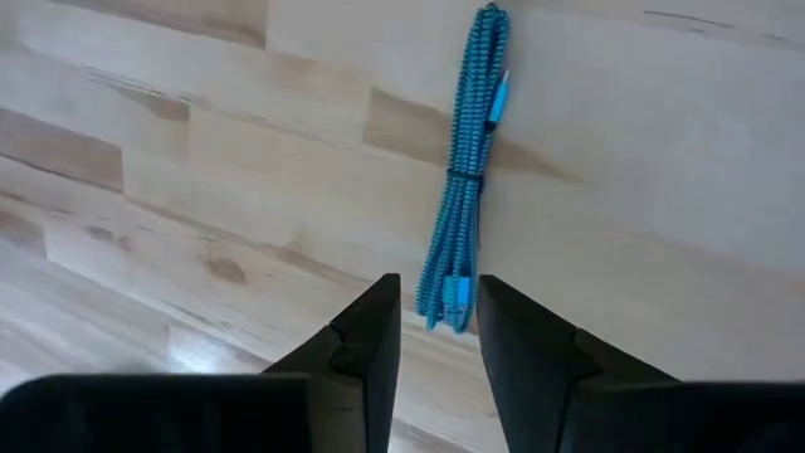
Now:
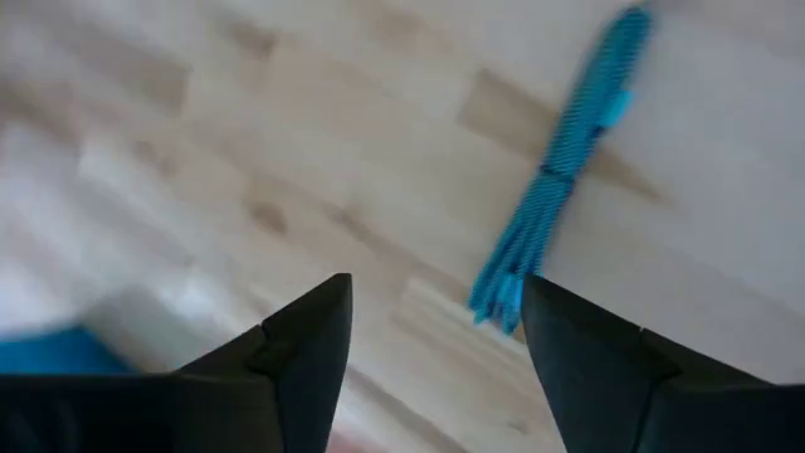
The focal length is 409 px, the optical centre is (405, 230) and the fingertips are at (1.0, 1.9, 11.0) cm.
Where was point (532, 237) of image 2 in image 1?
[459, 236]
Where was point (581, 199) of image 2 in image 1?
[493, 191]
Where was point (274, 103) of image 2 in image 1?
[204, 164]
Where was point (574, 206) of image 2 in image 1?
[489, 200]
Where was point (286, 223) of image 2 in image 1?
[244, 273]
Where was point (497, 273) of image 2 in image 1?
[437, 277]
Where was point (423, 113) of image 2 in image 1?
[333, 143]
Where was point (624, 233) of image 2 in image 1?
[540, 214]
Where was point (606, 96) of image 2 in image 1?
[489, 92]
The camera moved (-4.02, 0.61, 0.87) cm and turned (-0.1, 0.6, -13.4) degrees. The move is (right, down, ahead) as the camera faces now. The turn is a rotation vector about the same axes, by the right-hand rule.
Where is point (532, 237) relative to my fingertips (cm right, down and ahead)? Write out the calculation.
In image 1: (459, 236)
Lens distortion: small
Without the rotation = (459, 236) rotated by (0.1, -0.6, 13.4) degrees = (452, 247)
Shift in x = 452 - 532 = -80 px
Pixels from centre = 452 - 405 = 47 px
Depth = (focal length * move right - pixels from centre * move ahead) / shift = (409 * (-4.02) - 47 * 0.87) / (-80) = (-1644.18 - 40.89) / (-80) = -1685.07 / (-80) = 21.1 cm
Right of the camera = (x - centre x) * depth / focal length = (532 - 405) * 21.1 / 409 = 6.6 cm
Down from the camera = (y - centre y) * depth / focal length = (237 - 230) * 21.1 / 409 = 0.4 cm
Offset = (right, down, depth) - fingertips = (6.6, 0.4, 21.1) - (1.0, 1.9, 11.0) = (5.6, -1.5, 10.1) cm
Between the fingers? no
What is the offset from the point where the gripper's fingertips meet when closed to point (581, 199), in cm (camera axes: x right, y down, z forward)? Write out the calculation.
In image 1: (493, 191)
Lens distortion: small
Without the rotation = (493, 191) rotated by (0.1, -0.6, 13.4) degrees = (495, 211)
Shift in x = 495 - 581 = -86 px
Pixels from centre = 495 - 405 = 90 px
Depth = (focal length * move right - pixels from centre * move ahead) / shift = (409 * (-4.02) - 90 * 0.87) / (-86) = (-1644.18 - 78.3) / (-86) = -1722.48 / (-86) = 20.0 cm
Right of the camera = (x - centre x) * depth / focal length = (581 - 405) * 20.0 / 409 = 8.6 cm
Down from the camera = (y - centre y) * depth / focal length = (199 - 230) * 20.0 / 409 = -1.5 cm
Offset = (right, down, depth) - fingertips = (8.6, -1.5, 20.0) - (1.0, 1.9, 11.0) = (7.6, -3.4, 9.0) cm
Between the fingers? no
